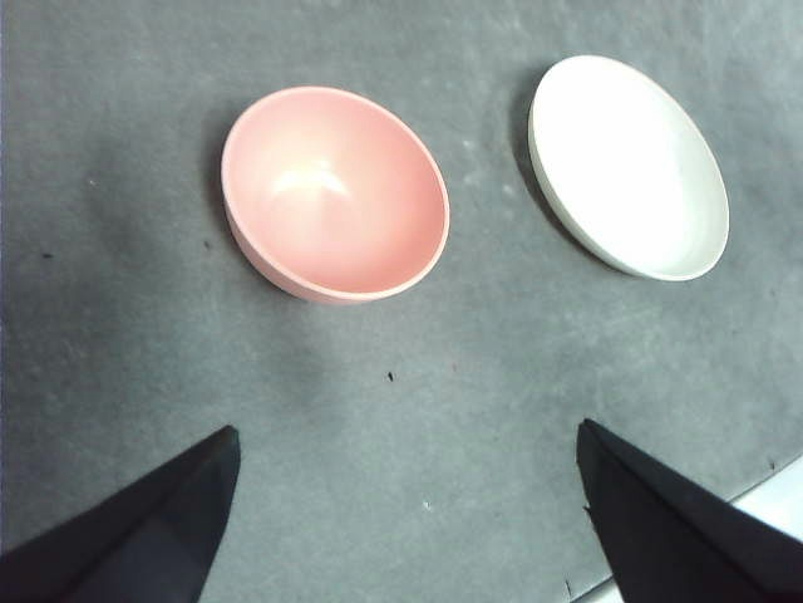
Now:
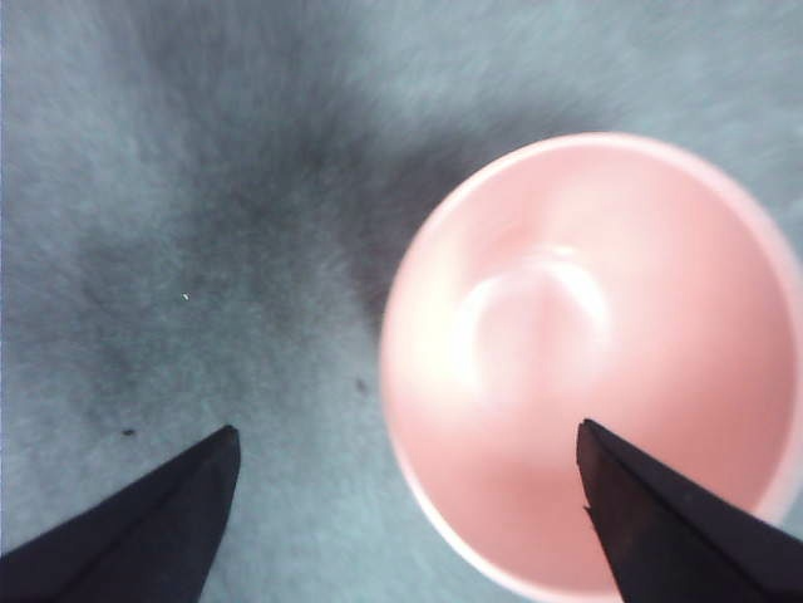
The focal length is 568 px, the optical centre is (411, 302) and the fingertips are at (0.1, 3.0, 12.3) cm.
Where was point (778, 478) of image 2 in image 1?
[433, 257]
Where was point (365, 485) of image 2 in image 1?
[210, 302]
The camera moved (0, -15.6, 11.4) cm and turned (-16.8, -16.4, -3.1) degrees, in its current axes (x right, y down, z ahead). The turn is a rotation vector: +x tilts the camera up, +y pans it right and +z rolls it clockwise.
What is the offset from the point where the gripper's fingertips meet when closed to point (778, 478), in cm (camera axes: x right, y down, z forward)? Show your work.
In image 1: (433, 257)
Lens distortion: small
Without the rotation = (433, 257) rotated by (16.8, 16.4, 3.1) degrees = (619, 77)
Disparity in y = 77 − 478 = -401 px
Pixels from centre = 77 − 302 = -225 px
Depth = (focal length × move down − pixels from centre × move ahead) ÷ disparity = (568 × (-15.6) − (-225) × 11.4) ÷ (-401) = (-8860.8 − (-2565)) ÷ (-401) = -6295.8 ÷ (-401) = 15.7 cm
Right of the camera = (x − centre x) × depth ÷ focal length = (778 − 411) × 15.7 ÷ 568 = 10.1 cm
Down from the camera = (y − centre y) × depth ÷ focal length = (478 − 302) × 15.7 ÷ 568 = 4.9 cm
Offset = (right, down, depth) − fingertips = (10.1, 4.9, 15.7) − (0.1, 3.0, 12.3) = (10.0, 1.9, 3.4) cm
Between the fingers? no
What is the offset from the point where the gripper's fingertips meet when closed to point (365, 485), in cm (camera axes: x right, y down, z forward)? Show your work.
In image 1: (210, 302)
Lens distortion: small
Without the rotation = (210, 302) rotated by (16.8, 16.4, 3.1) degrees = (381, 128)
Disparity in y = 128 − 485 = -357 px
Pixels from centre = 128 − 302 = -174 px
Depth = (focal length × move down − pixels from centre × move ahead) ÷ disparity = (568 × (-15.6) − (-174) × 11.4) ÷ (-357) = (-8860.8 − (-1983.6)) ÷ (-357) = -6877.2 ÷ (-357) = 19.3 cm
Right of the camera = (x − centre x) × depth ÷ focal length = (365 − 411) × 19.3 ÷ 568 = -1.6 cm
Down from the camera = (y − centre y) × depth ÷ focal length = (485 − 302) × 19.3 ÷ 568 = 6.2 cm
Offset = (right, down, depth) − fingertips = (-1.6, 6.2, 19.3) − (0.1, 3.0, 12.3) = (-1.7, 3.2, 7.0) cm
Between the fingers? no
